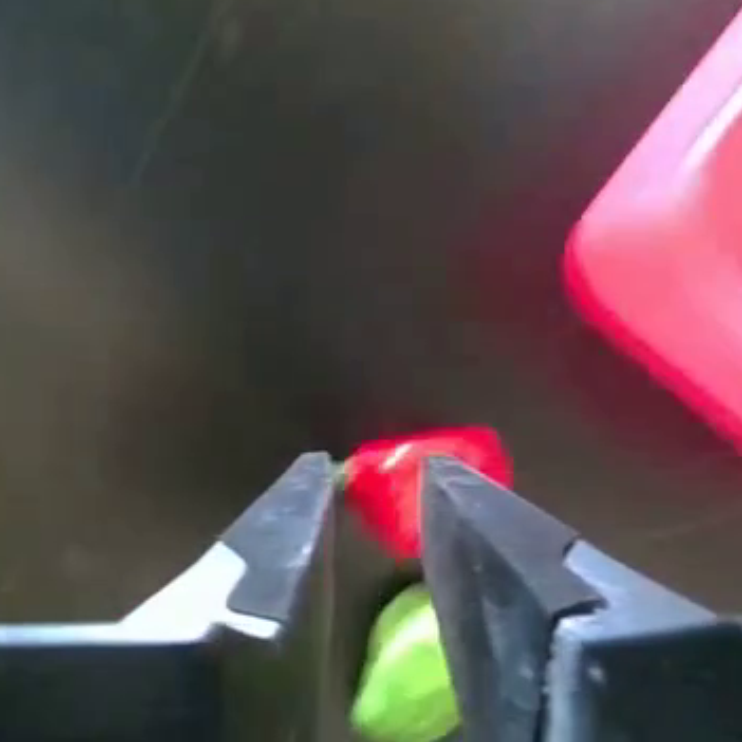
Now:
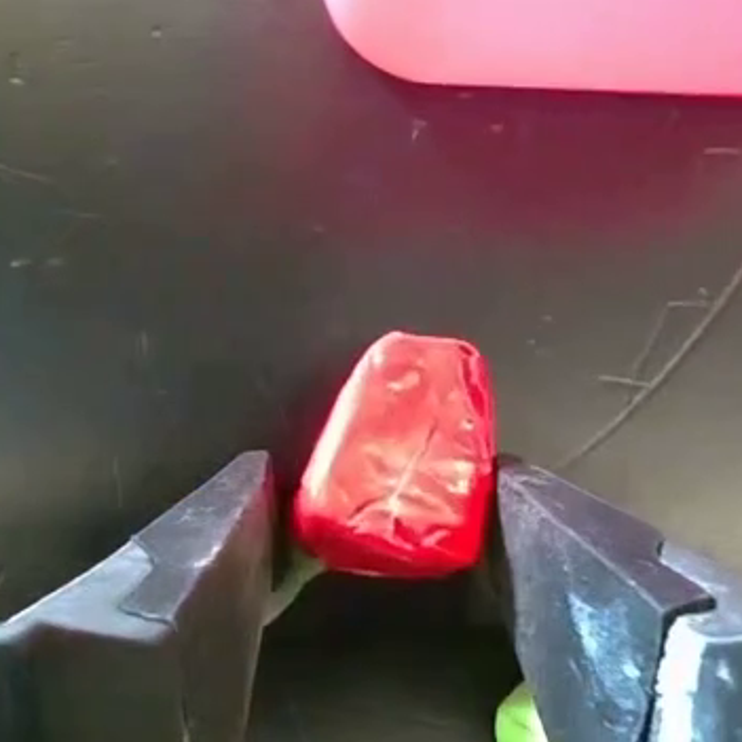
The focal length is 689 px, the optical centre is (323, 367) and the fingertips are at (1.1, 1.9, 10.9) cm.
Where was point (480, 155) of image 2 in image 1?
[598, 384]
